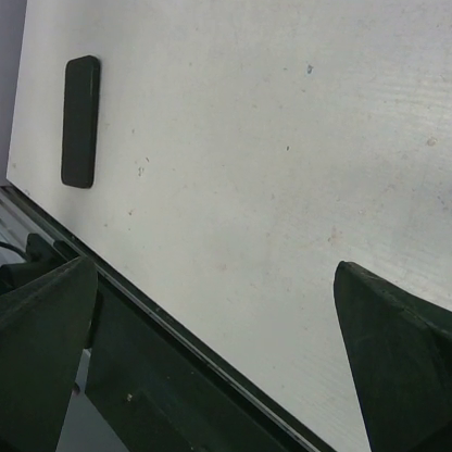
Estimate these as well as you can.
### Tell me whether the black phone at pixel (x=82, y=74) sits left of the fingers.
yep

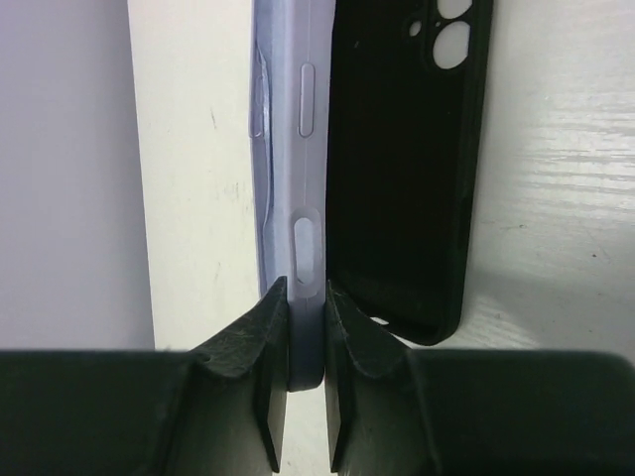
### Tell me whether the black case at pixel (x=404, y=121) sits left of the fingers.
nope

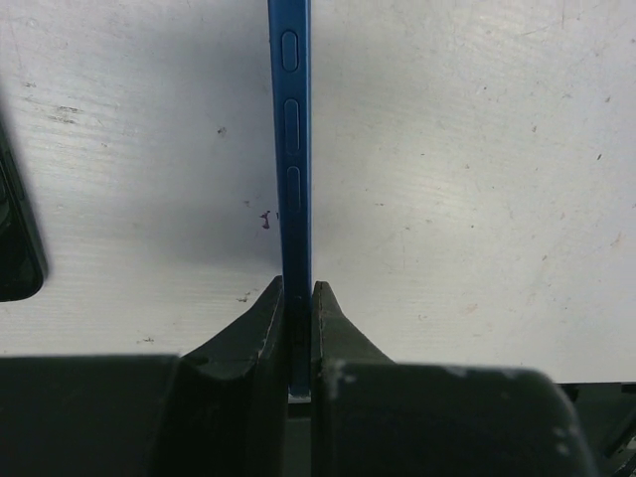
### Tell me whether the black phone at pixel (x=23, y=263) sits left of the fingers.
yep

